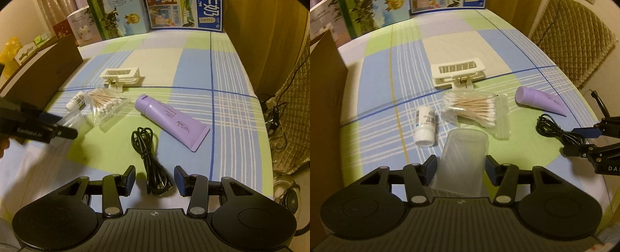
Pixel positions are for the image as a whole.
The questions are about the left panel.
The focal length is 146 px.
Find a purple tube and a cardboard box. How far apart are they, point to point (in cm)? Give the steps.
Purple tube: pixel (170, 120), depth ≈ 19.4 cm
Cardboard box: pixel (44, 66), depth ≈ 27.4 cm
Difference across the image ≈ 35.8 cm
Depth difference = 27.4 - 19.4 = 8.0 cm
Total distance = sqrt(difference across the image^2 + depth difference^2) = sqrt(35.8^2 + 8.0^2) = 36.7 cm
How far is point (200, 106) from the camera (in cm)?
22.4
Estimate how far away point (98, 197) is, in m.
0.163
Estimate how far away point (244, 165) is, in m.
0.159
